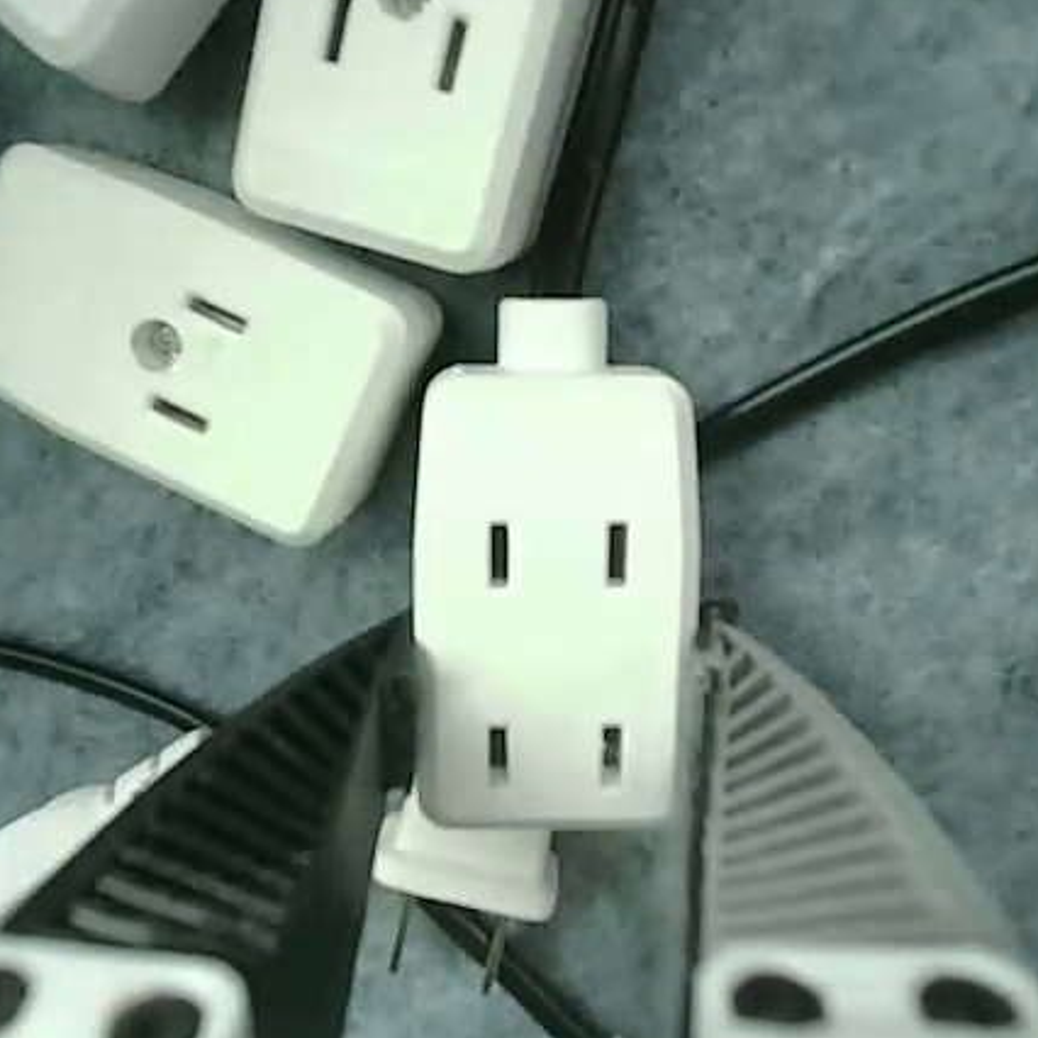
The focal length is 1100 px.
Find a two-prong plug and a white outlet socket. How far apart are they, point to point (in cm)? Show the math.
Two-prong plug: pixel (464, 866), depth ≈ 12.4 cm
White outlet socket: pixel (551, 505), depth ≈ 10.8 cm
Gap in the image plane ≈ 4.2 cm
Depth gap = 12.4 - 10.8 = 1.6 cm
Straight-line distance = √(gap in the image plane² + depth gap²) = √(4.2² + 1.6²) = 4.5 cm
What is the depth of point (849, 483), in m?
0.117
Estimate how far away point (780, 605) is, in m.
0.123
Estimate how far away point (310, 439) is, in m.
0.106
